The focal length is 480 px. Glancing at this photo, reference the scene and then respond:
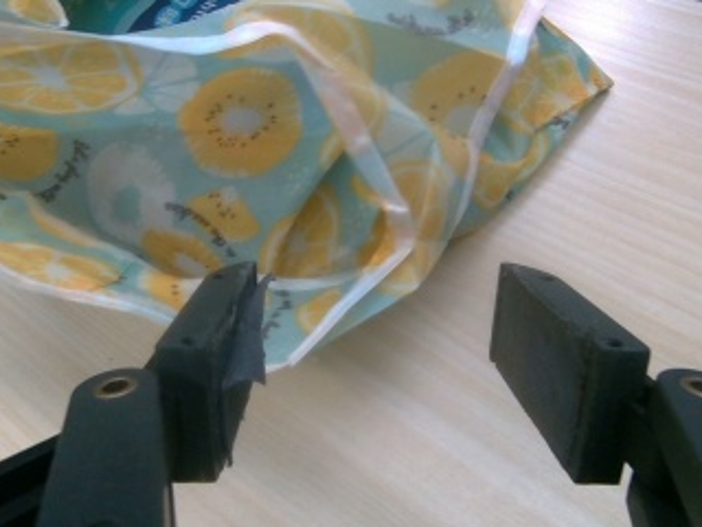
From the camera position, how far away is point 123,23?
249 mm

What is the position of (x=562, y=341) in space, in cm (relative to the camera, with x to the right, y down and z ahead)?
(3.4, 1.3, 7.8)

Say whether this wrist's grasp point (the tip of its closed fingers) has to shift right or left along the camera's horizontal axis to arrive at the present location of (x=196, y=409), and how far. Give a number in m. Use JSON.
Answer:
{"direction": "left", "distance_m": 0.028}

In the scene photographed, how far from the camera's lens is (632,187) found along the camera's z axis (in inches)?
10.03

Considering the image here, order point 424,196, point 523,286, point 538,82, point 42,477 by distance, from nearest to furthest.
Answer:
point 42,477 < point 523,286 < point 424,196 < point 538,82

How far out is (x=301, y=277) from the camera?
0.611ft

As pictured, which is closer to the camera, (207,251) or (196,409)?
(196,409)

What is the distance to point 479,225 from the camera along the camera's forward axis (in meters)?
0.24

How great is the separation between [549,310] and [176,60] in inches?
5.95

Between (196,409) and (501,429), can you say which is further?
(501,429)

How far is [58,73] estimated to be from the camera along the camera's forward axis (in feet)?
0.55

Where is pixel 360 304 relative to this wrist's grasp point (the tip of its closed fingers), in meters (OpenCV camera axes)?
(-0.001, 0.007, 0.045)

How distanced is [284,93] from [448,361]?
0.405ft

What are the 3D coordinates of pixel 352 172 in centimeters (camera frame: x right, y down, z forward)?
(0.0, -3.3, 17.5)

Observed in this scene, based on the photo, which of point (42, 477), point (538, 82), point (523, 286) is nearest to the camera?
point (42, 477)

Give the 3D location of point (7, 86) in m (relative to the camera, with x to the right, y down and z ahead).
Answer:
(-0.125, -0.064, 0.167)

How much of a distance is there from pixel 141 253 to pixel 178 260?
15mm

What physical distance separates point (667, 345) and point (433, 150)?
0.13 meters

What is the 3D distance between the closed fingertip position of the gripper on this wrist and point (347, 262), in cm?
6.7

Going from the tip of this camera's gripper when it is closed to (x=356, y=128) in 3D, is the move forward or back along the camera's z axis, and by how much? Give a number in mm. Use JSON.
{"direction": "forward", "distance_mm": 55}

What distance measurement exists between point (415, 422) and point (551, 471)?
5.1 centimetres

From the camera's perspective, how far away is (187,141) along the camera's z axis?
0.18 m

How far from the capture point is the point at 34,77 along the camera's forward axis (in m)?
0.17

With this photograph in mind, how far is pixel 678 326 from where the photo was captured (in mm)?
210

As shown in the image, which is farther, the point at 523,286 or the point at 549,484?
the point at 549,484

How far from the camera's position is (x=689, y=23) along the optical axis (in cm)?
34.2
